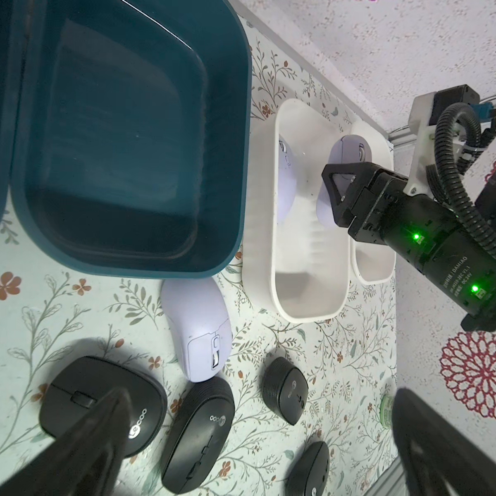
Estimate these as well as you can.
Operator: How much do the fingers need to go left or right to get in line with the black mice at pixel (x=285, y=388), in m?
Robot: 0.026 meters to the right
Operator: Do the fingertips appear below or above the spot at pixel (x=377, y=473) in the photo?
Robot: above
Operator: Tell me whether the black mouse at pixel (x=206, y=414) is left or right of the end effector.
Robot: left
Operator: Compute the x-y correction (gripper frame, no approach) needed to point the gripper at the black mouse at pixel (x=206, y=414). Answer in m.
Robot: 0.057 meters to the left, 0.169 meters down
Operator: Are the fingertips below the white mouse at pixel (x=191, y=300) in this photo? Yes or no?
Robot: yes
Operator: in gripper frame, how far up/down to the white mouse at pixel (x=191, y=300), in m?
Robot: 0.073 meters down
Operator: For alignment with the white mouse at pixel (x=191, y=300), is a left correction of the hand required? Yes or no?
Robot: yes
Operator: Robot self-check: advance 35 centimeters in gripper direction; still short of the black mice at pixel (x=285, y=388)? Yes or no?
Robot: no
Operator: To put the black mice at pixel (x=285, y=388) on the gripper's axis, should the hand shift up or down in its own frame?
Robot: down
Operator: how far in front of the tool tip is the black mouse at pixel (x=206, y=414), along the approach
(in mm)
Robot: 108 millimeters
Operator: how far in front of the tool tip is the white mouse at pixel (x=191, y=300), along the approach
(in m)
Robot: 0.150 meters
